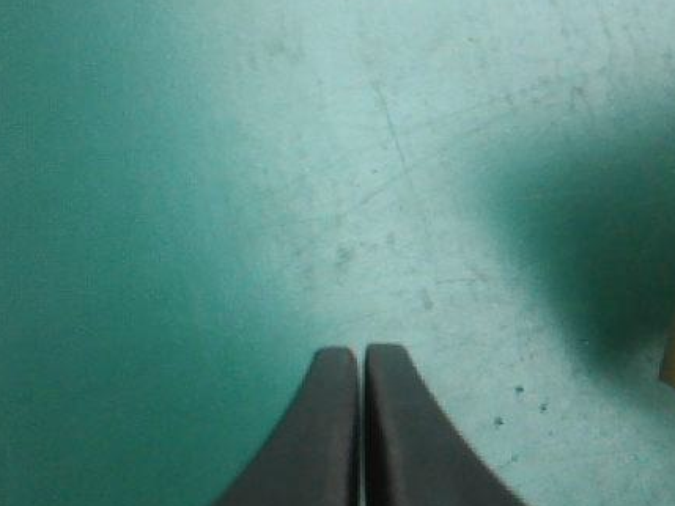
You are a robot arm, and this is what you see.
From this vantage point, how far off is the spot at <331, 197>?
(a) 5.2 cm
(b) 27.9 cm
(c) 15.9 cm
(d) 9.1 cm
b

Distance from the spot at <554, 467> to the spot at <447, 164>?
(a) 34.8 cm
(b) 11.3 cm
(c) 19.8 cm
b

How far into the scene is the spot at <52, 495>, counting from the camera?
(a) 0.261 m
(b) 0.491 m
a

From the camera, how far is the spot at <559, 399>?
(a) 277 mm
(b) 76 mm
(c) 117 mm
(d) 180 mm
a

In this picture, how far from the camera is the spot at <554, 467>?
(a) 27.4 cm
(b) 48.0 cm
a

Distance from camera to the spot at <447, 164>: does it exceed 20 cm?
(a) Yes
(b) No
a

